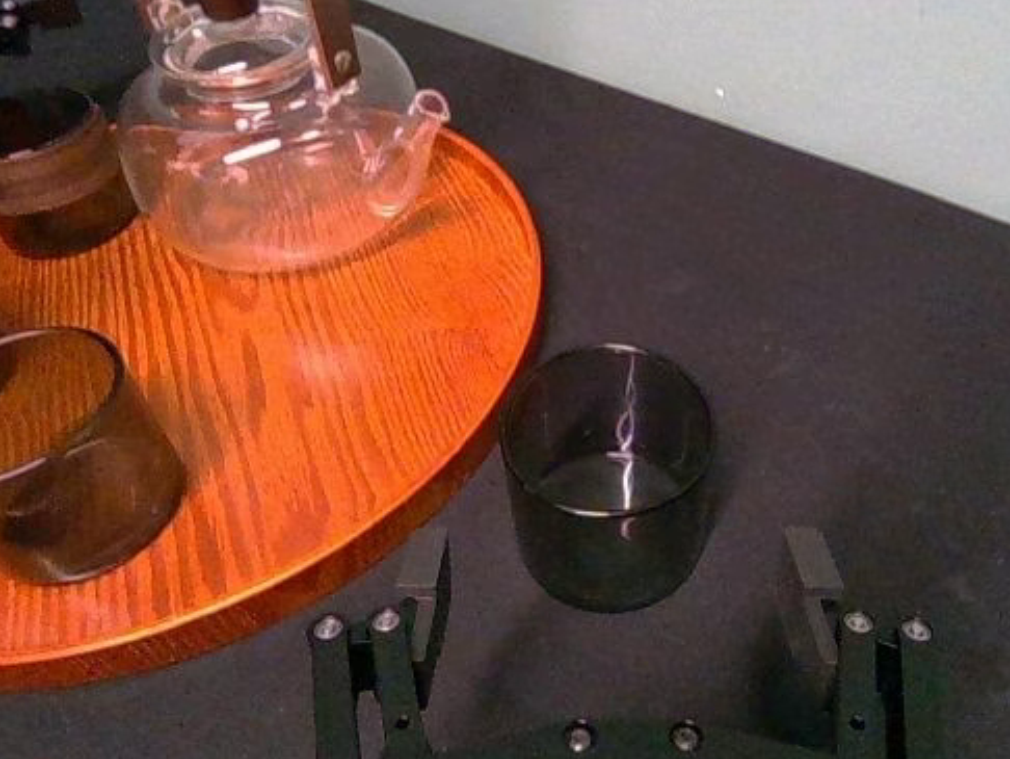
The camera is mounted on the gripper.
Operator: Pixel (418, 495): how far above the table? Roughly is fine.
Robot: Its height is 16 millimeters.
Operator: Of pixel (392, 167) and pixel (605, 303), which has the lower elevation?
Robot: Pixel (605, 303) is lower.
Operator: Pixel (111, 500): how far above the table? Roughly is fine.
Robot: Its height is 32 millimeters.
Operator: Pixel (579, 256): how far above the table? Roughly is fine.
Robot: It's 0 millimeters up.
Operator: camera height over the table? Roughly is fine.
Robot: The camera is at 251 millimeters.
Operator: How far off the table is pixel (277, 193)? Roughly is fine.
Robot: Its height is 51 millimeters.
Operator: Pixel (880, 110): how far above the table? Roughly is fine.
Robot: It's 34 millimeters up.
